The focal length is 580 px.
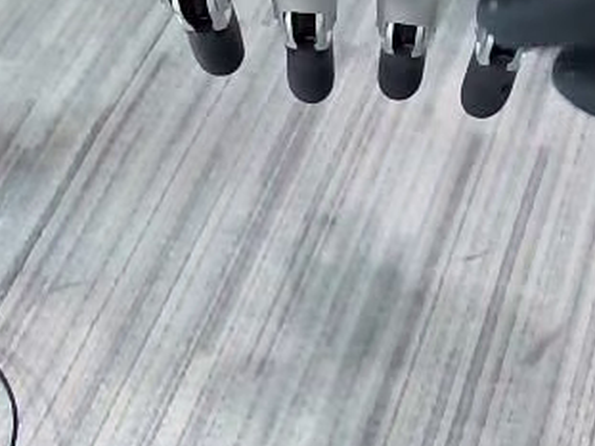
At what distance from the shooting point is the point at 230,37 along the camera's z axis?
0.171 meters

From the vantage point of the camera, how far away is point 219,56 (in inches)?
7.04

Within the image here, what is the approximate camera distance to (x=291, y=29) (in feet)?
0.547

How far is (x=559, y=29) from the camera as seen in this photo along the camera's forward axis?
0.185 feet

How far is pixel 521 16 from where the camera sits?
5.8 cm

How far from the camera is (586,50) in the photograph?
0.059 m

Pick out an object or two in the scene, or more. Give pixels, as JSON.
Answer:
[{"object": "grey plank floor", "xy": [385, 286]}]
